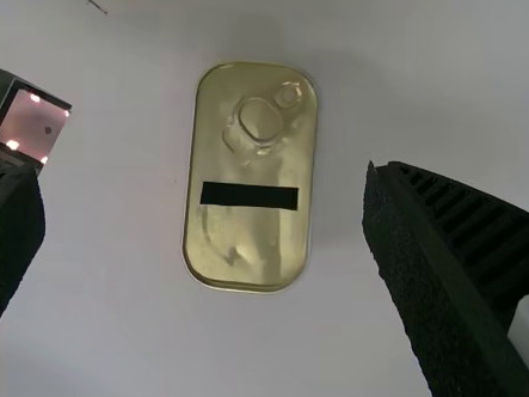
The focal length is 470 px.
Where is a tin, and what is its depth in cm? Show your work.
Pixel: (251, 238)
Opposite edges: (242, 291), (259, 63)
Apparent span = sqrt((259 - 242)^2 + (291 - 63)^2) = 229 px
Actual span ≈ 12.7 cm
Distance from the camera = focal length * actual span / apparent span = 470 * 12.7 / 229 = 26.1 cm
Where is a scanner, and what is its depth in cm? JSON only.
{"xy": [29, 123], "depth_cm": 26.6}
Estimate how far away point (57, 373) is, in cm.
26.0
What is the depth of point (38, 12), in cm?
26.9
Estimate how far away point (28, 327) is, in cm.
26.1
